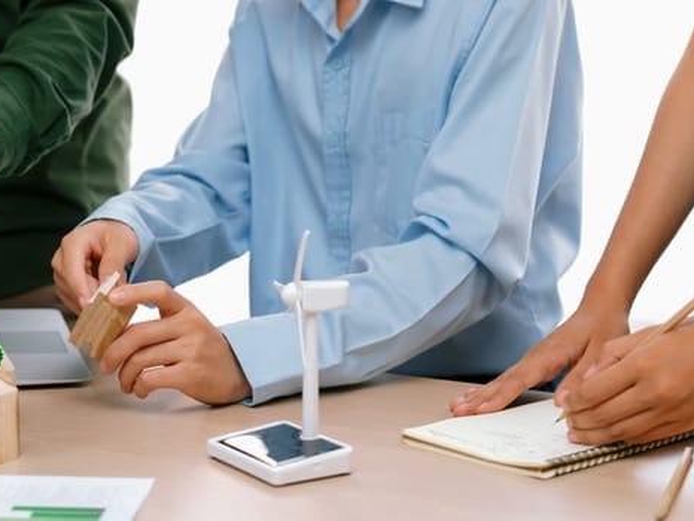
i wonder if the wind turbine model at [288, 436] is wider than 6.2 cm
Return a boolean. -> True
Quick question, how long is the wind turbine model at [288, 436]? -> 16 cm.
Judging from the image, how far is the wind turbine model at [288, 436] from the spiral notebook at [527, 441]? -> 15 cm.
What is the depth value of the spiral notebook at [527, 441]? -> 130 cm.
